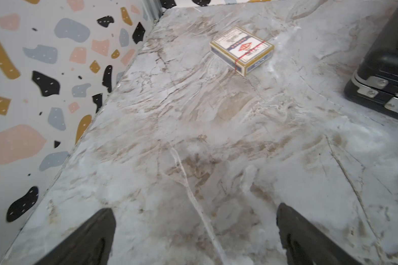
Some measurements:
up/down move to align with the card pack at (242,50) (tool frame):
Up: 5.8 cm
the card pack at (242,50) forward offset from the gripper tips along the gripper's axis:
21.5 cm
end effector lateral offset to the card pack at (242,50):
Right: 7.3 cm
